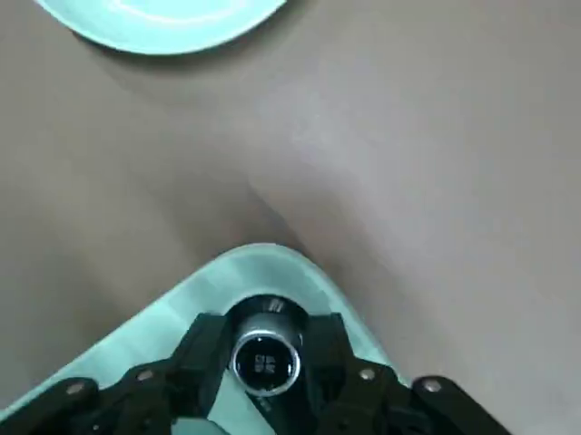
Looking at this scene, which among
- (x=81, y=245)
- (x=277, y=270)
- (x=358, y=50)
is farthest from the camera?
(x=81, y=245)

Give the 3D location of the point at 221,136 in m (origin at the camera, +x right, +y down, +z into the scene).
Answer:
(-0.045, -0.053, 0.221)

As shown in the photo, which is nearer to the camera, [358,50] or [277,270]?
[277,270]

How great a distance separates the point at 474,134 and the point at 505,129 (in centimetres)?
1.8

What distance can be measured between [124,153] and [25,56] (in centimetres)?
8.7

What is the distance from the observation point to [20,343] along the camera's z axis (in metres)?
0.241

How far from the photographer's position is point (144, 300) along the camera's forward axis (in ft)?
0.766

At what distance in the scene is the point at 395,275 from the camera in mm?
223

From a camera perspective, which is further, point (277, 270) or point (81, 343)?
point (81, 343)

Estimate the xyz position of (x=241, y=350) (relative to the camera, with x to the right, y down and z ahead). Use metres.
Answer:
(-0.023, 0.056, 0.151)

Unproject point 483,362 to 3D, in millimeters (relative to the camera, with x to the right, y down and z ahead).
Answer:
(123, 92, 225)

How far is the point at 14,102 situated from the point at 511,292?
341 millimetres

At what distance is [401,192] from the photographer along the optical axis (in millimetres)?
218

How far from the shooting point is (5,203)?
0.232m

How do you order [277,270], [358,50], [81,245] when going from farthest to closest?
1. [81,245]
2. [358,50]
3. [277,270]

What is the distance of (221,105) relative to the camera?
0.718 feet

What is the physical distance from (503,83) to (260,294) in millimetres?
188

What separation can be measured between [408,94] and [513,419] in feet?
0.722

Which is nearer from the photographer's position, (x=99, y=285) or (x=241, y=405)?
(x=241, y=405)

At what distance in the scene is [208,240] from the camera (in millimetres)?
227

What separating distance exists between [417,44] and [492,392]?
226 mm

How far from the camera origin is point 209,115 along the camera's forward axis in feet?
0.721

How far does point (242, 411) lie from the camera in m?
0.180
